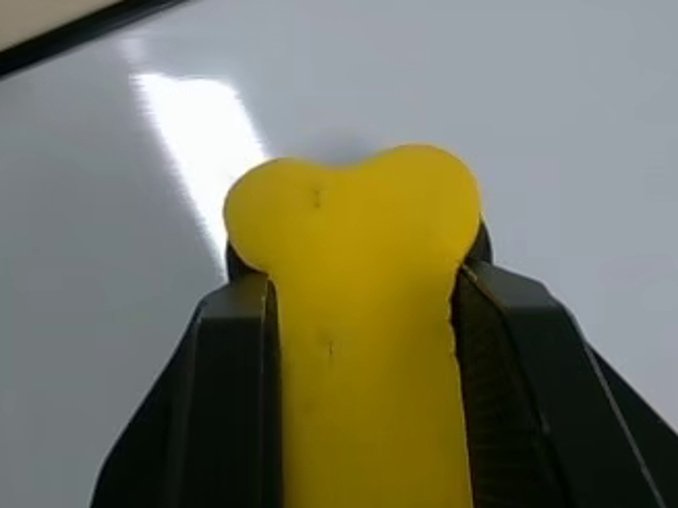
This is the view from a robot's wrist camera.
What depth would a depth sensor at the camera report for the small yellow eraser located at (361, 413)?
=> 9.0 centimeters.
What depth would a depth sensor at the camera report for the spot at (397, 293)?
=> I'd estimate 9.6 centimeters.
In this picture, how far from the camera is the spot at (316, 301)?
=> Looks like 9.4 centimeters.
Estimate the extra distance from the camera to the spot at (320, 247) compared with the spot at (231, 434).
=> Approximately 3.0 centimeters.
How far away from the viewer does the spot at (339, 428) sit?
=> Depth: 8.9 centimeters.
